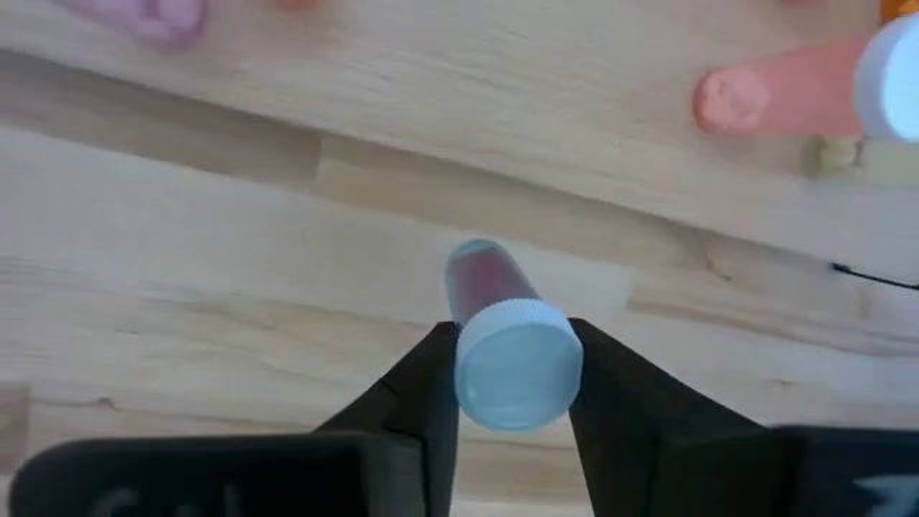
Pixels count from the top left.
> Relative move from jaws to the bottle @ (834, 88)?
0.079 metres right, then 0.057 metres up, then 0.022 metres forward.
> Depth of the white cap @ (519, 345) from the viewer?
About 0.083 metres.
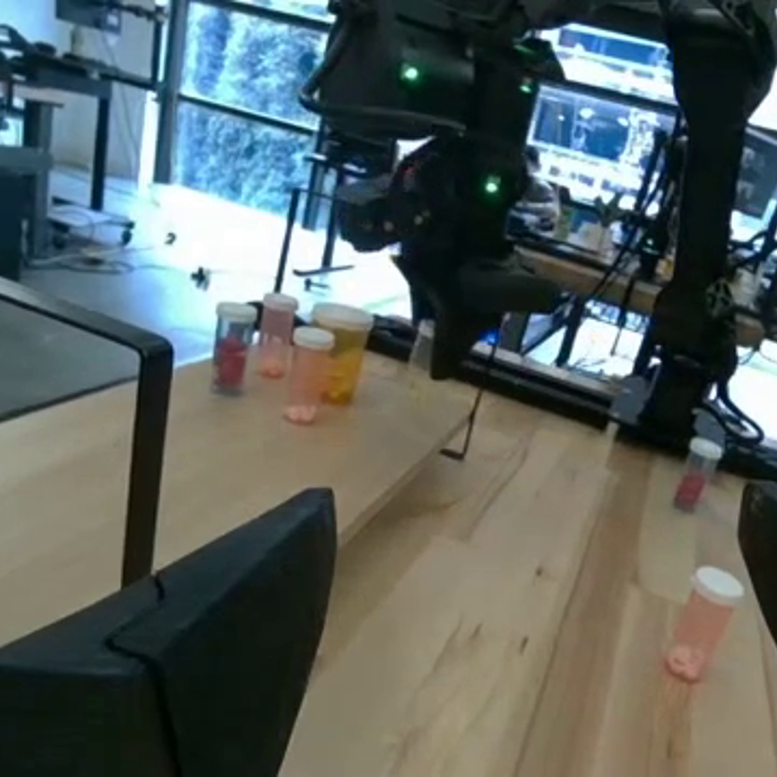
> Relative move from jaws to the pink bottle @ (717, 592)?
0.123 metres right, then 0.176 metres down, then 0.226 metres forward.
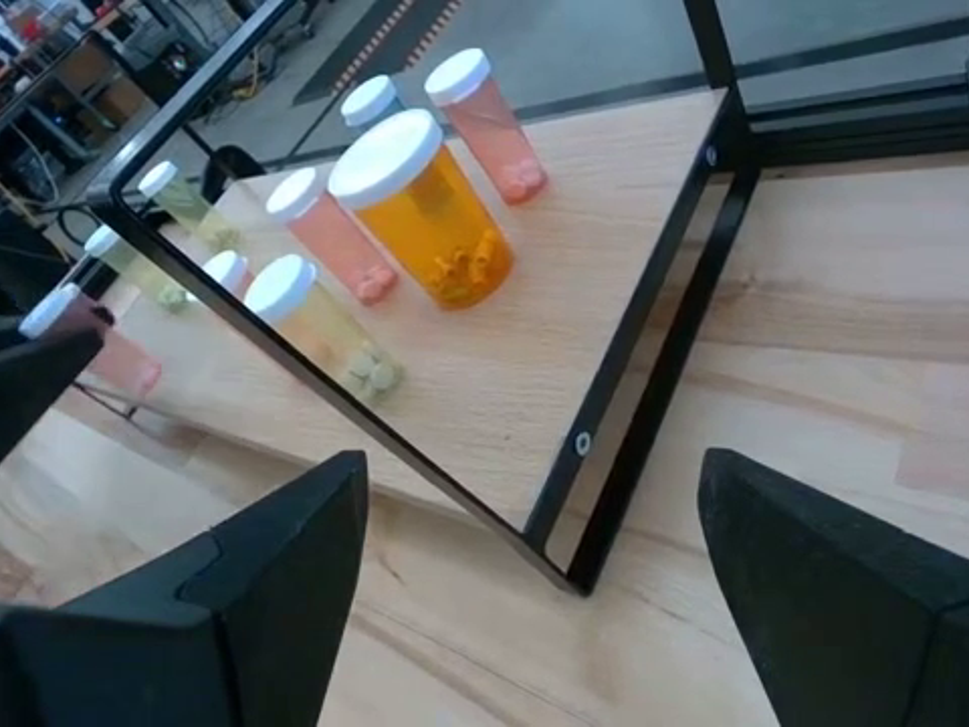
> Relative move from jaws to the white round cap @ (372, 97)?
0.047 metres left, then 0.061 metres up, then 0.180 metres forward.
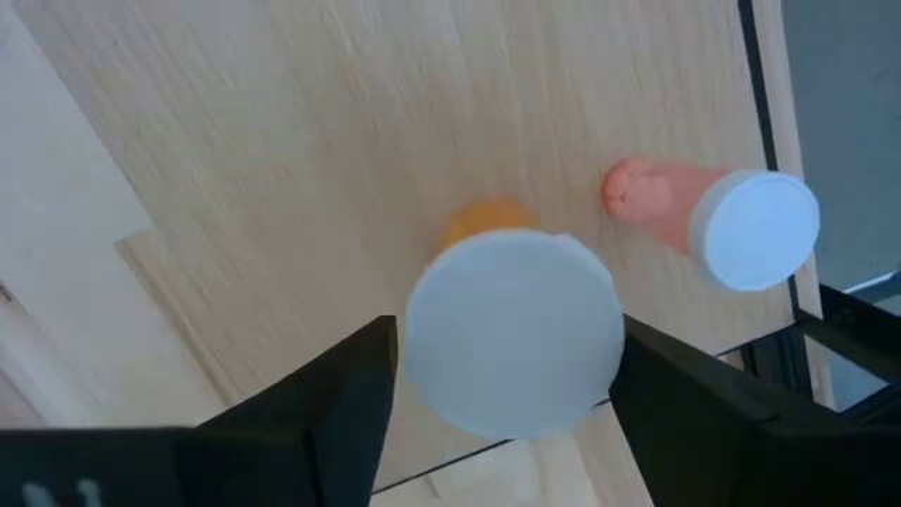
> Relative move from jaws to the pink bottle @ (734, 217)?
0.051 metres right, then 0.029 metres up, then 0.002 metres back.
